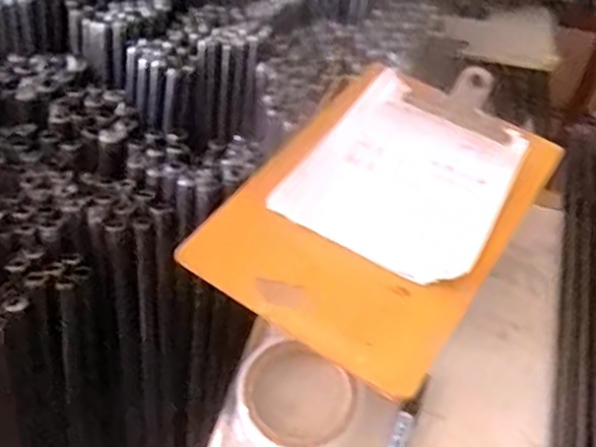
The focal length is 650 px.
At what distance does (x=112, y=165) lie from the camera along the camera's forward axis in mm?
770

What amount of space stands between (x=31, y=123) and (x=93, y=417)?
14.36 inches

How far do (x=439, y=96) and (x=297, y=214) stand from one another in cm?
18.8

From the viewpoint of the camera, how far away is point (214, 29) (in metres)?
0.783

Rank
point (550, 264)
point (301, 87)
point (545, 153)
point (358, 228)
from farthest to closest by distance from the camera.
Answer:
point (301, 87)
point (550, 264)
point (545, 153)
point (358, 228)

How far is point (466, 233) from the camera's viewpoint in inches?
19.28

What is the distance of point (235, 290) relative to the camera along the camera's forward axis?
45.1 cm

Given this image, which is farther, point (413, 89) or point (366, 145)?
point (413, 89)

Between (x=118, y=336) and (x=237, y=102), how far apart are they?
1.021ft

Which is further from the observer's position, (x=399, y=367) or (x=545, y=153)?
(x=545, y=153)

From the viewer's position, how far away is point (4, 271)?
67.2 cm

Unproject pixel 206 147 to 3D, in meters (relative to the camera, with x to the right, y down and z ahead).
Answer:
(-0.110, -0.092, 0.783)

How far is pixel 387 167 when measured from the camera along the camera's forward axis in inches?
20.69

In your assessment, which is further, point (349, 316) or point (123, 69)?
point (123, 69)

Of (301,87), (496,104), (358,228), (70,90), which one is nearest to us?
(358,228)

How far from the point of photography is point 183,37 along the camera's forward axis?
79.3 centimetres

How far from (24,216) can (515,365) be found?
52.8cm

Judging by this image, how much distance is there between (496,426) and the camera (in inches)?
20.07

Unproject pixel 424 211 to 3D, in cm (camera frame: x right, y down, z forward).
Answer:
(9.8, -1.0, 50.5)

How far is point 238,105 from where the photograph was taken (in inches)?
31.01

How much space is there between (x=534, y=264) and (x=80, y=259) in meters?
0.467

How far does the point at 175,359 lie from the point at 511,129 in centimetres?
50.2

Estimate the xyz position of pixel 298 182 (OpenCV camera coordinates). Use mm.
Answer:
(1, -32, 507)
